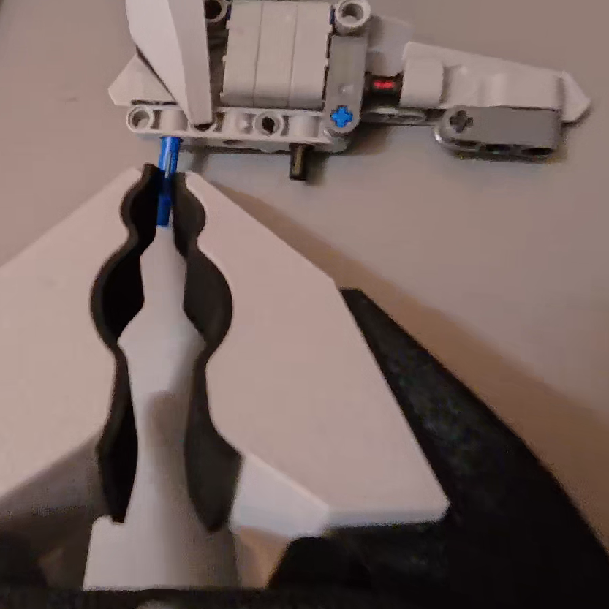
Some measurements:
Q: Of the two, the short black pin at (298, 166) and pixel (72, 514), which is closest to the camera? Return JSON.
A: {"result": "pixel (72, 514)"}
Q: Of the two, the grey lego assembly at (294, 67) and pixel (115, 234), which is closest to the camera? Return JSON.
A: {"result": "pixel (115, 234)"}
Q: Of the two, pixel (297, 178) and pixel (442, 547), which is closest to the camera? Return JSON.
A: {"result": "pixel (442, 547)"}
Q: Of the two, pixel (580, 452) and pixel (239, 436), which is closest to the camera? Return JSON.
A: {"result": "pixel (239, 436)"}
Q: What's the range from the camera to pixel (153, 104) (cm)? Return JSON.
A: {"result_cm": 13.7}
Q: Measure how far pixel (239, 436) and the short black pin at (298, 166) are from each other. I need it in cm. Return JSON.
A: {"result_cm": 8.5}
